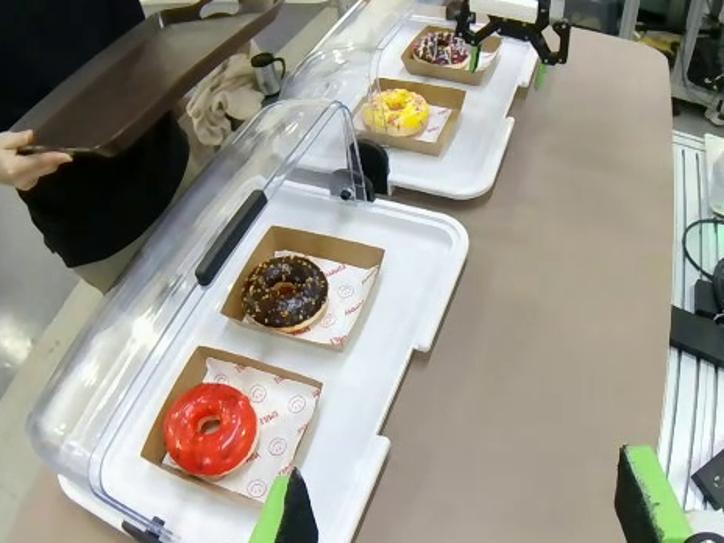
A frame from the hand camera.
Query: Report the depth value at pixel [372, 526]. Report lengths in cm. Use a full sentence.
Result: From where the picture was taken, pixel [372, 526] is about 46.8 cm away.
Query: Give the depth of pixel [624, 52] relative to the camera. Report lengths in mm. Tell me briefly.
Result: Measured from the camera, pixel [624, 52] is 925 mm away.
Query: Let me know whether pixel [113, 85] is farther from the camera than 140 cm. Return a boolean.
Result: False
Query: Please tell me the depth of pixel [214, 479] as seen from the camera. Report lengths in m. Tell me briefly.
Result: Along the camera's viewing axis, pixel [214, 479] is 0.496 m out.
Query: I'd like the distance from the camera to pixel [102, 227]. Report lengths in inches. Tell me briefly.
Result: Pixel [102, 227] is at a depth of 33.5 in.
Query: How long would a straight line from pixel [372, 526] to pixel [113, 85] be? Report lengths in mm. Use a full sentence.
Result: Measured point to point, pixel [372, 526] and pixel [113, 85] are 623 mm apart.
